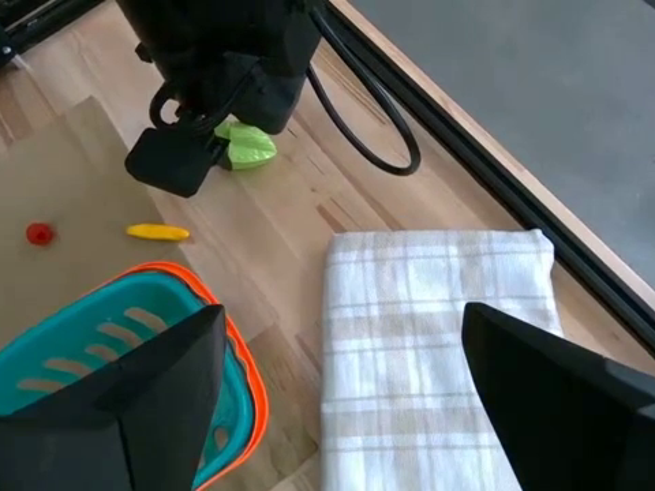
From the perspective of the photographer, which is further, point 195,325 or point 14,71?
point 14,71

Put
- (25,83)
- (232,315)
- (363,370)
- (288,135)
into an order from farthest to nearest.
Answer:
(25,83)
(288,135)
(232,315)
(363,370)

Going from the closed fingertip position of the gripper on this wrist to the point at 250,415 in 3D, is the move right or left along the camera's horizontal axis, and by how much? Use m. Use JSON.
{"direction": "left", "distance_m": 0.059}

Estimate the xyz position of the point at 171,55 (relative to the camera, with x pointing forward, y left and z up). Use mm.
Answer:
(313, 113, 137)

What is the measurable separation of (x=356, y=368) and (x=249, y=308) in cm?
11.8

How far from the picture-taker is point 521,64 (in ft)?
5.134

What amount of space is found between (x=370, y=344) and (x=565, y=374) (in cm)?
31.1

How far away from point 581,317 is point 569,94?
1.386m

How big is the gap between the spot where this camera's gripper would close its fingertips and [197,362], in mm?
40

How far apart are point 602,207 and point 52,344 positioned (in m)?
1.483

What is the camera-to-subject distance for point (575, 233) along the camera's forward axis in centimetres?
40.5

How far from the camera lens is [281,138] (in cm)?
47.8

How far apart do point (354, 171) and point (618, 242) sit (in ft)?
3.950

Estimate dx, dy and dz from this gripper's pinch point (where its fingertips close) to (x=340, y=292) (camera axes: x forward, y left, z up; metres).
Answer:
(0.279, -0.005, -0.022)

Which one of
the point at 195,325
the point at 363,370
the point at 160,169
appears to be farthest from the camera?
the point at 363,370

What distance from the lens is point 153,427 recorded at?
67 mm

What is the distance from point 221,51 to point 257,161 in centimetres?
13.9

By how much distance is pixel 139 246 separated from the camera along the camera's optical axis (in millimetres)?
448

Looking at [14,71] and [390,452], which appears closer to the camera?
[390,452]

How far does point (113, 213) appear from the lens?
46.1cm

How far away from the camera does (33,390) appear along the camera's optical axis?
0.368 metres

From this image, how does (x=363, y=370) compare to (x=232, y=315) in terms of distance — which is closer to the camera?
(x=363, y=370)

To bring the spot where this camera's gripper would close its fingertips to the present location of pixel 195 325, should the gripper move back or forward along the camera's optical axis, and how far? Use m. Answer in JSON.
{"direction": "back", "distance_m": 0.019}

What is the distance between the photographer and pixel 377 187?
45.0 centimetres

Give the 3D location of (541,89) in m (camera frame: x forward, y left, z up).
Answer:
(1.527, -0.721, 0.530)

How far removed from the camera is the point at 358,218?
441 millimetres

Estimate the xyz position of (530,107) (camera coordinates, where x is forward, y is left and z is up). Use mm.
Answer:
(1505, -674, 463)
